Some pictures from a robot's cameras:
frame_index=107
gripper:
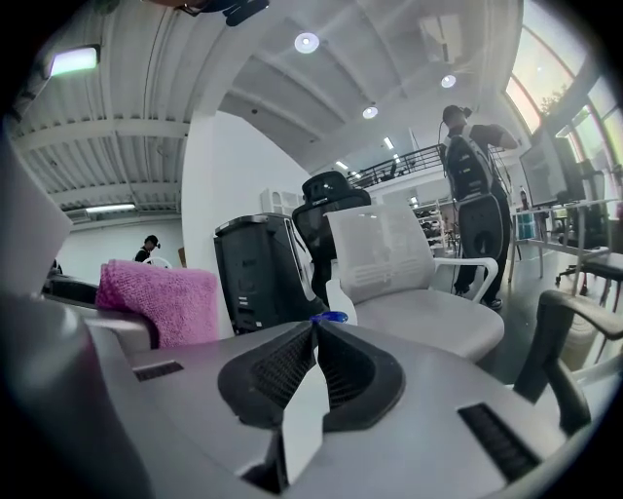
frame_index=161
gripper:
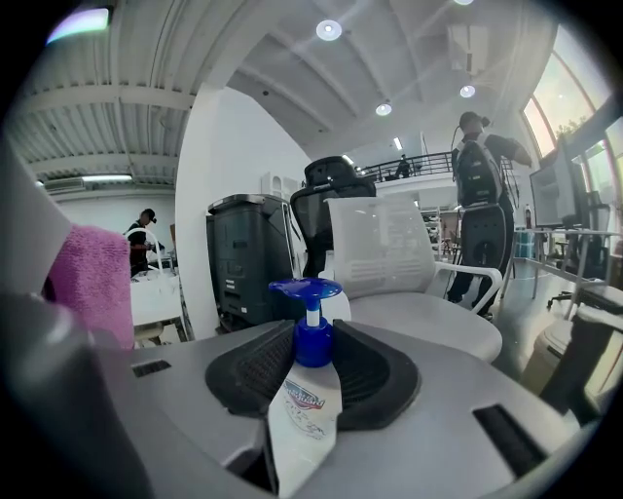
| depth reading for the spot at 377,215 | 62.1 cm |
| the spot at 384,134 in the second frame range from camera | 453.9 cm |
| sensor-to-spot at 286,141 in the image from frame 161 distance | 271.3 cm |
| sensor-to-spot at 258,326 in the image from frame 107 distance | 97.1 cm |
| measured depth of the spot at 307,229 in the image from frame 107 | 94.7 cm |
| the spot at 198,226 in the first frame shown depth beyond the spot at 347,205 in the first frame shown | 28.1 cm |
